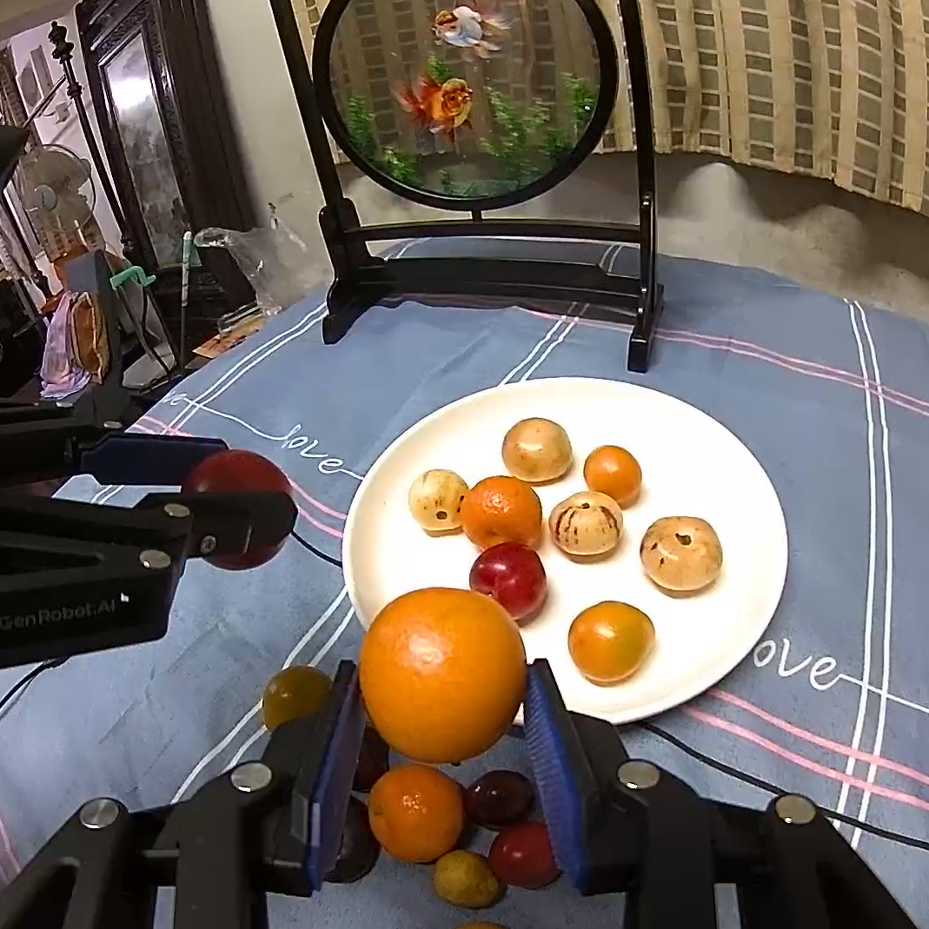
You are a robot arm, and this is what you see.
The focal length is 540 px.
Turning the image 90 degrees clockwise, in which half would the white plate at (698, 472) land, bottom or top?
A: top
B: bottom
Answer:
B
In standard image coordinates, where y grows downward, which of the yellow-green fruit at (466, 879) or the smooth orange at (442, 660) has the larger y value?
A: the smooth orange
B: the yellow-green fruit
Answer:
B
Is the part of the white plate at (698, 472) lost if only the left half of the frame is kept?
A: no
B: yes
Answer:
B
